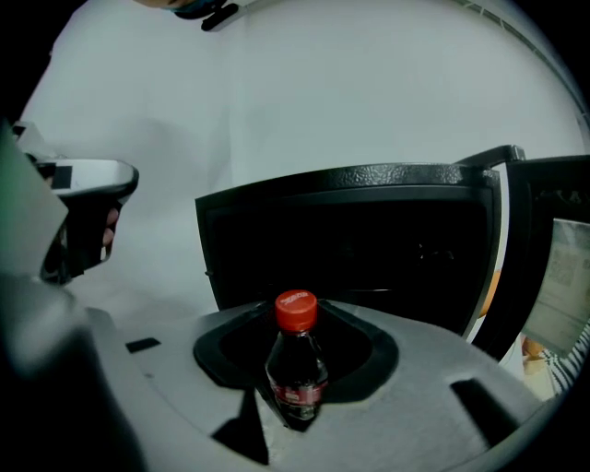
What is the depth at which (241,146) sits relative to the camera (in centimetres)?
48.4

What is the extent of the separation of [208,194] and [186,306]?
466 millimetres

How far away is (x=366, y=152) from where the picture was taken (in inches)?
14.39

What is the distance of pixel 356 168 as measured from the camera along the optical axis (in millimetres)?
115

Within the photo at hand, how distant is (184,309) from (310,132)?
29.43 inches

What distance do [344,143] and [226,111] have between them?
548 millimetres

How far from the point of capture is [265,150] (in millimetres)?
460

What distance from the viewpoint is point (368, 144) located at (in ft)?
1.18

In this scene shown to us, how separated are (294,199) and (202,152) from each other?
584mm

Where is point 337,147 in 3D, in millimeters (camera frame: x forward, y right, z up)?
(389, 132, 274)

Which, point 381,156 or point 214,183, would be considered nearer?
point 381,156

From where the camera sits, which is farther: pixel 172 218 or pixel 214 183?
pixel 214 183

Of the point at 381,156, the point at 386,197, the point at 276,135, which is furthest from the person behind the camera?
the point at 276,135

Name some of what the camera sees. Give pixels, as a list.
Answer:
- small cola bottle (298, 363)
- low black fridge (350, 248)

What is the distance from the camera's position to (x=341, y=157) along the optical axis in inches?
15.39

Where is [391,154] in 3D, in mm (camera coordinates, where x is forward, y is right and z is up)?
(342, 291, 242)

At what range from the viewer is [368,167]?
0.11m

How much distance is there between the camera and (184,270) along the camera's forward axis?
0.40 metres
